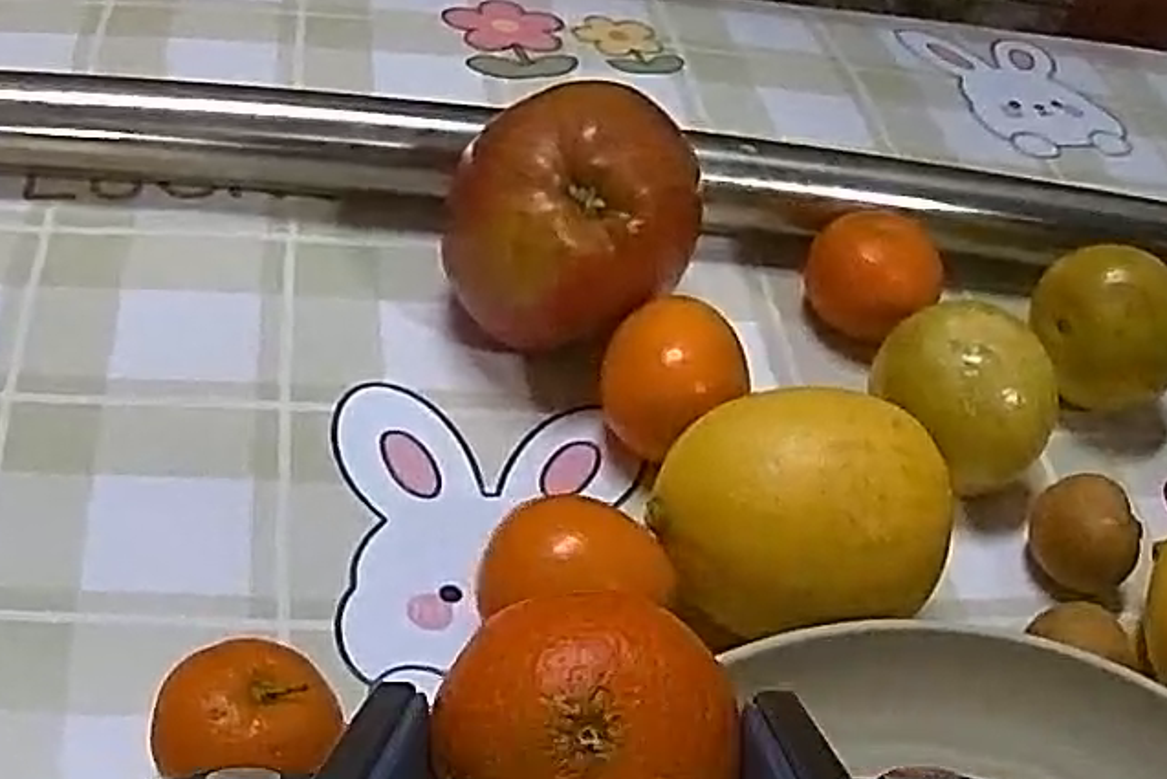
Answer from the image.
Input: Viewed upside down, would the red apple look higher in the photo than the lone tangerine at <246, 710>?
Output: no
Input: To centre the beige bowl at <988, 710> in the photo, should the beige bowl at <988, 710> be slid left or right, as seen from the camera?
Output: left
Input: With the camera turning leftward, would whatever is at the centre of the current view leave the shot later or earlier than the beige bowl at <988, 710>?
Output: later
Input: To look directly at the lone tangerine at <246, 710>, should a person sharing the camera's viewpoint turn right or left?
Output: left
Input: Two claims: the lone tangerine at <246, 710> is to the left of the red apple, or the lone tangerine at <246, 710> is to the right of the red apple, from the camera's view. Which direction appears in the false claim: left or right?
Output: right
